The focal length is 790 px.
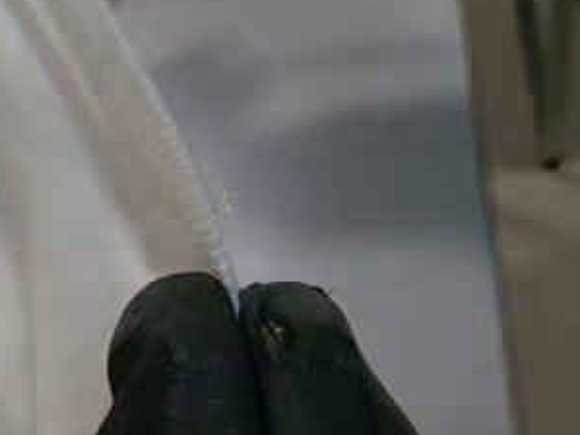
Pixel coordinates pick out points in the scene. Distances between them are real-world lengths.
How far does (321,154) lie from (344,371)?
0.232m

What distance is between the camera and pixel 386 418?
0.071 meters

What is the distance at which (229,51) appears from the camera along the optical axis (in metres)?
0.360

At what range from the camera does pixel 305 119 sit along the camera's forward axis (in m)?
0.318

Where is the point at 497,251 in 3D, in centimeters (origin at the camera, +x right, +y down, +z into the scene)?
(6.4, 1.1, 25.9)

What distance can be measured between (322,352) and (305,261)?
7.62 inches

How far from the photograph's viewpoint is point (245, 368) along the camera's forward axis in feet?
0.249

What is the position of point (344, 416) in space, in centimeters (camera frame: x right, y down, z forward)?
(0.5, 1.7, 6.8)

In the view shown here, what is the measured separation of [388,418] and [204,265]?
34 mm

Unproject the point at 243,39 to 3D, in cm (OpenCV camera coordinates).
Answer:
(-2.2, -8.1, 36.4)

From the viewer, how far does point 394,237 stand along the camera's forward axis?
270 mm

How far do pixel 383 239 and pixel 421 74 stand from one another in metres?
0.083

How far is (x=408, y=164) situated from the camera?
0.290 metres

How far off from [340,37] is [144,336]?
28.7cm

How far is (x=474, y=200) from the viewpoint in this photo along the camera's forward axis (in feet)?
0.895

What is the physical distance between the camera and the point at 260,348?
0.259 ft

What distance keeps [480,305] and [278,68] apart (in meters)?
0.146

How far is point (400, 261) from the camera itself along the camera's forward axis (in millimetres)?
262
